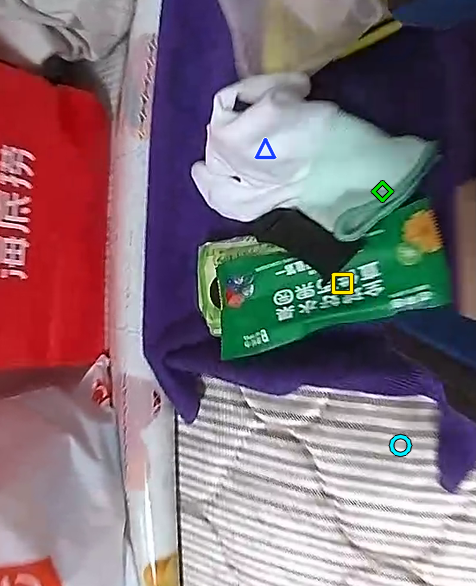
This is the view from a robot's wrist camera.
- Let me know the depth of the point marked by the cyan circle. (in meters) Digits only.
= 0.272
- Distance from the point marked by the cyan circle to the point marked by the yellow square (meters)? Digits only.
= 0.096
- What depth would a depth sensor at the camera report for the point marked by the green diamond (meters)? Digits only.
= 0.260
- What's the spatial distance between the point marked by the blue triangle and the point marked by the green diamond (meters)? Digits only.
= 0.064
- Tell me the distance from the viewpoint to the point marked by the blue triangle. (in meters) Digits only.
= 0.261
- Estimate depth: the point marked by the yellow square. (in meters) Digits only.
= 0.262
